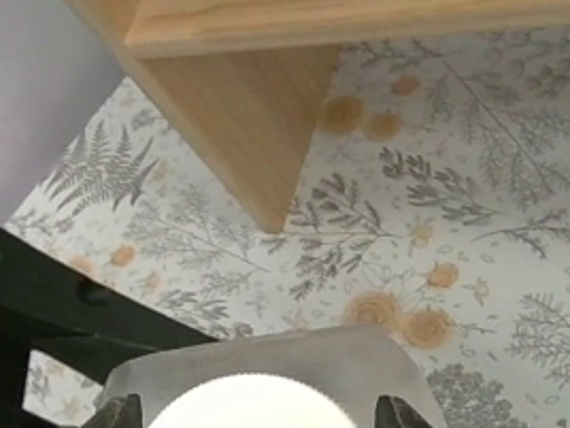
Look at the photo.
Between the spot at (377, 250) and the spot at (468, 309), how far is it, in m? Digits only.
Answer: 0.084
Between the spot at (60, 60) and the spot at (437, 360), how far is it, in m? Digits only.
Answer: 0.478
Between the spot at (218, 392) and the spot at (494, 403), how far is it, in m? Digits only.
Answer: 0.409
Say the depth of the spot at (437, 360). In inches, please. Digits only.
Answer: 20.8
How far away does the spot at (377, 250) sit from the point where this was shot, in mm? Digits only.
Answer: 592
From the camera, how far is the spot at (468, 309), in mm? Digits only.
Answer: 538
